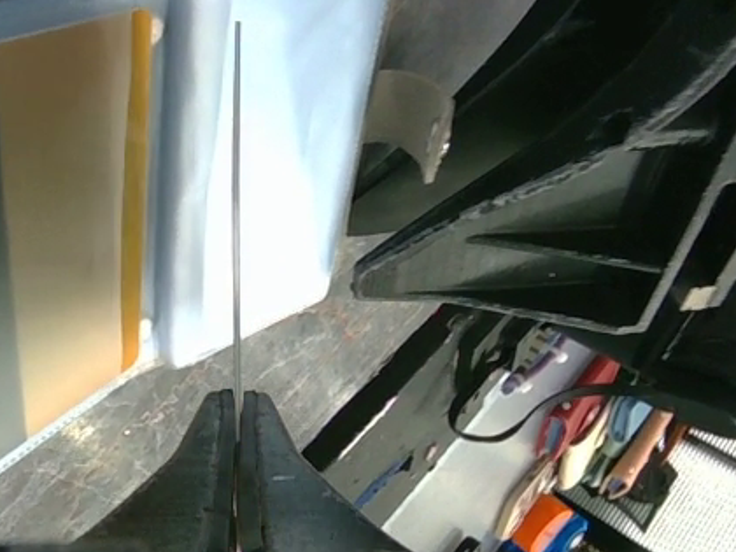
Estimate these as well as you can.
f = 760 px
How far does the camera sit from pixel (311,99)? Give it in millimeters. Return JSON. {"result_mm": 184}
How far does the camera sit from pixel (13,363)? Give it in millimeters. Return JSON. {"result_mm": 140}
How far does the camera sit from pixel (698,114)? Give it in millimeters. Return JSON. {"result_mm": 184}
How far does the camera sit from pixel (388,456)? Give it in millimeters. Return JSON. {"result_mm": 392}
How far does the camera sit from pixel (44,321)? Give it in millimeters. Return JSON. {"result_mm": 144}
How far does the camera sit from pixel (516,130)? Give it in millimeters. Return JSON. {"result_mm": 223}
